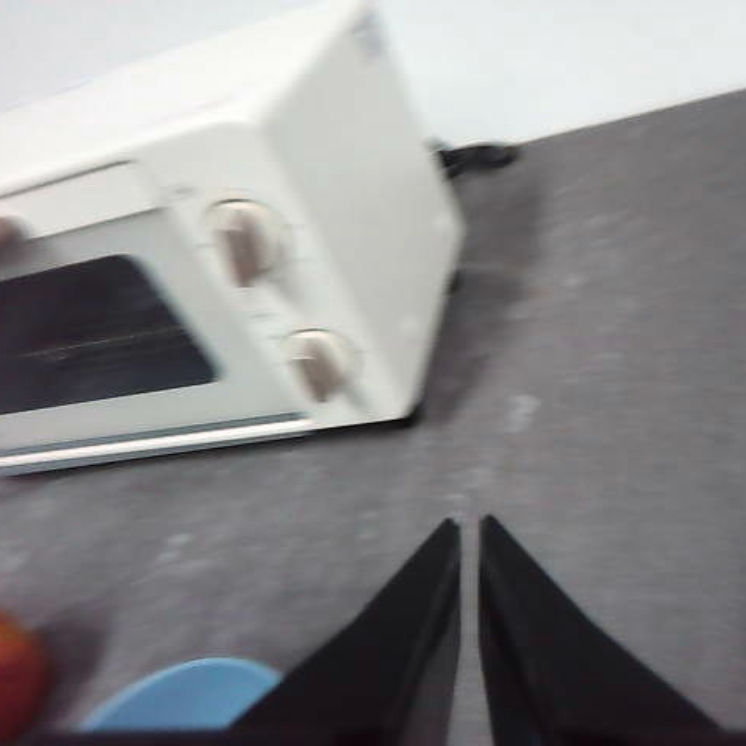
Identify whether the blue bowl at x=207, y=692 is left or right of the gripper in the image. left
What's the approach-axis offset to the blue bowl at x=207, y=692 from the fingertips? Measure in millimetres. Estimated 107mm.
